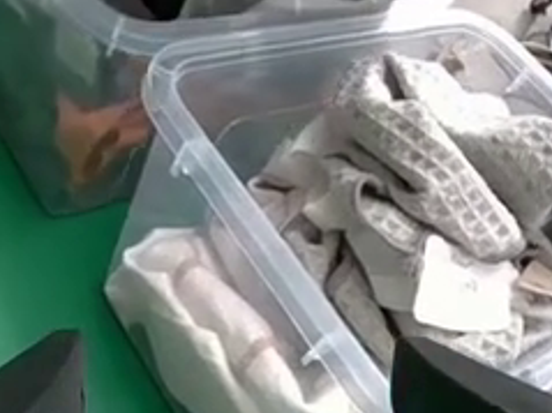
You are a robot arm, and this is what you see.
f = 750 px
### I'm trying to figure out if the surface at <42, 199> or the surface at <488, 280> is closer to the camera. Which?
surface at <488, 280>

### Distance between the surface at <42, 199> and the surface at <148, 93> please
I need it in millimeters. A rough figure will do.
155

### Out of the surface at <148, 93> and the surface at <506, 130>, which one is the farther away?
surface at <506, 130>

